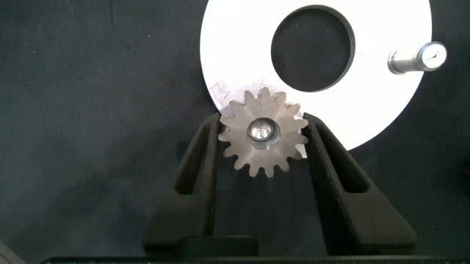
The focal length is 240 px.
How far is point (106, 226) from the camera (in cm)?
18.9
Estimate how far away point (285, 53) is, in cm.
15.0
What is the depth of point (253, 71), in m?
0.147
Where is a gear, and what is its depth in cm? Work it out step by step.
Position in the image: (263, 136)
Endpoints: (263, 88), (263, 167)
Size in the image = 167 - 88 = 79 px
True size: about 3.6 cm
Depth = focal length * true size / size in the image = 240 * 3.6 / 79 = 10.9 cm
